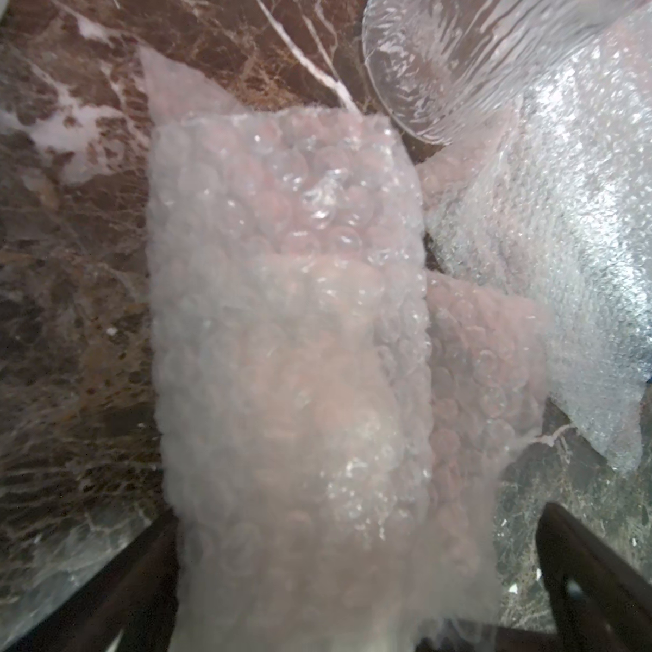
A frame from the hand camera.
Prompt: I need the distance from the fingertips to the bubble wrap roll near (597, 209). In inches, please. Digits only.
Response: 11.6

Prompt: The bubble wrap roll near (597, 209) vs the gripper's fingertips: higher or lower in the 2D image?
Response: higher

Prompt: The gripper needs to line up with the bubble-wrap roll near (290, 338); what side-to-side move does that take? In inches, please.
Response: left 0.7

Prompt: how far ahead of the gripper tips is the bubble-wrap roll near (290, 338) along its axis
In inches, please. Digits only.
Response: 0.5

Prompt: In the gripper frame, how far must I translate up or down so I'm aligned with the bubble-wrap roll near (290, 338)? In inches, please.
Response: up 1.8

